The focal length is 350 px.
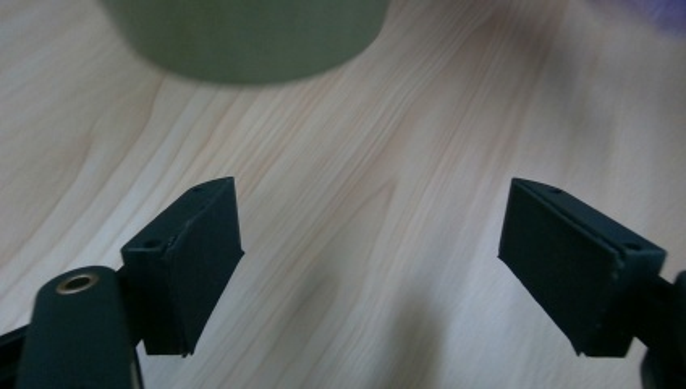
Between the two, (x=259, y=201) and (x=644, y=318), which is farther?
(x=259, y=201)

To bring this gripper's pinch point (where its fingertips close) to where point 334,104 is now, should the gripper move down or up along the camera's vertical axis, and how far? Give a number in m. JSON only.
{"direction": "up", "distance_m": 0.053}

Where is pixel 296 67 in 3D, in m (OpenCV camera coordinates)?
(-0.023, -0.064, 0.175)

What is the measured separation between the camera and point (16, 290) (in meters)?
0.12

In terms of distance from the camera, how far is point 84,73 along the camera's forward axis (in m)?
0.18

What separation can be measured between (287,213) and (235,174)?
0.098ft

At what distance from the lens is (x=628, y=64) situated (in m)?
0.21

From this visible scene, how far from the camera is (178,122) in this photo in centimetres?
16.5

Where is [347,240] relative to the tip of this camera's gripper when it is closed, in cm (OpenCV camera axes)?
(-0.8, 1.1, 2.7)

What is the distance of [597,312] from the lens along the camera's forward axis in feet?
0.21

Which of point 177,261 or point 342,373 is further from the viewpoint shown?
point 342,373

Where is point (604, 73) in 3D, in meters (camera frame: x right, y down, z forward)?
(0.152, -0.070, 0.203)

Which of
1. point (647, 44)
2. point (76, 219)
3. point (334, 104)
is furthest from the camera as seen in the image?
point (647, 44)

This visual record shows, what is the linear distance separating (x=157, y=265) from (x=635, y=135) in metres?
0.22

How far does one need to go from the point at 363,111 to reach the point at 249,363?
12.1 centimetres

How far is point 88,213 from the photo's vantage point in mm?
140

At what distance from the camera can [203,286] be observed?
8.0cm

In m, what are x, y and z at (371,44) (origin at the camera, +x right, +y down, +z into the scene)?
(0.016, -0.087, 0.203)

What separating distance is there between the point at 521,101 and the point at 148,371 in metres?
0.20

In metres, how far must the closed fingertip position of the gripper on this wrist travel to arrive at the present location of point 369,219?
0.03

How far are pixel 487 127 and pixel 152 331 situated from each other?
0.16 m

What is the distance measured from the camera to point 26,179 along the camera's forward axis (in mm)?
145

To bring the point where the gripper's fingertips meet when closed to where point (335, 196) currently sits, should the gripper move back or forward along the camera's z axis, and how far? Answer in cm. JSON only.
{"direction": "forward", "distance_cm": 3.6}

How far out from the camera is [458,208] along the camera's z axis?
151 mm

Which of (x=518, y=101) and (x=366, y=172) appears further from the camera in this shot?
(x=518, y=101)

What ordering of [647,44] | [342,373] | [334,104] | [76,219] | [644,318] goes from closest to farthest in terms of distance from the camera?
1. [644,318]
2. [342,373]
3. [76,219]
4. [334,104]
5. [647,44]

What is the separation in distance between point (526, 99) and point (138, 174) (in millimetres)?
194
